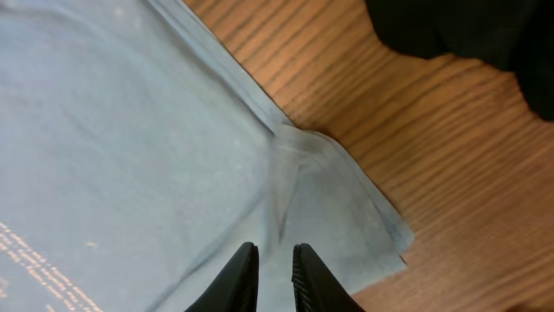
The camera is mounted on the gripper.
The dark cloth at (495, 30) is at a depth of 15.9 cm.
Pointing the fingers straight at the dark cloth at (495, 30) calls for a shift of 12.5 cm right and 7.0 cm up.
